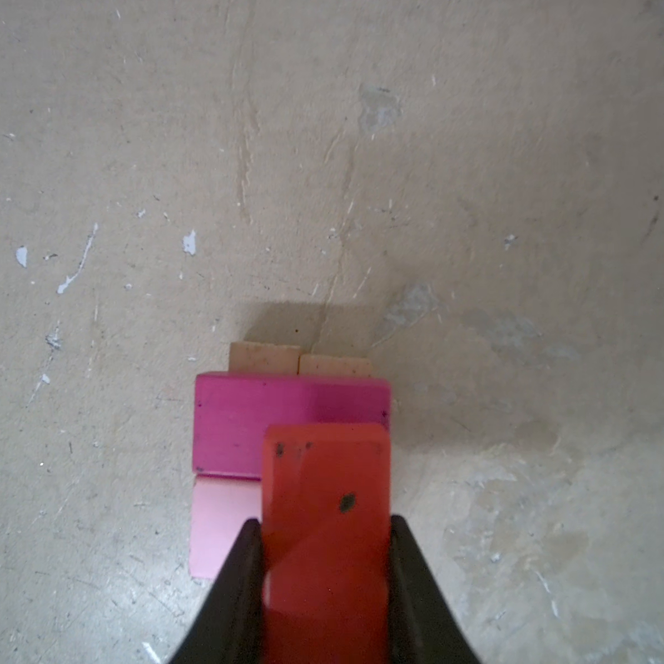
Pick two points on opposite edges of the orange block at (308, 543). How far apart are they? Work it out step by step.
Actual size: about 2.8 cm
Edges: (263, 543), (389, 543)
Size in pixels = 389 - 263 = 126 px
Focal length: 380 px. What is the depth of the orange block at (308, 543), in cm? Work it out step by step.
Depth = focal length * actual size / size in pixels = 380 * 2.8 / 126 = 8.4 cm
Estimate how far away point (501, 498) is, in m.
0.136
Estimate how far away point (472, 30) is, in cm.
13.8
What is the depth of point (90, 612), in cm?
15.0
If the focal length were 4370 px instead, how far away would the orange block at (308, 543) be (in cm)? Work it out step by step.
Depth = focal length * actual size / size in pixels = 4370 * 2.8 / 126 = 97.1 cm
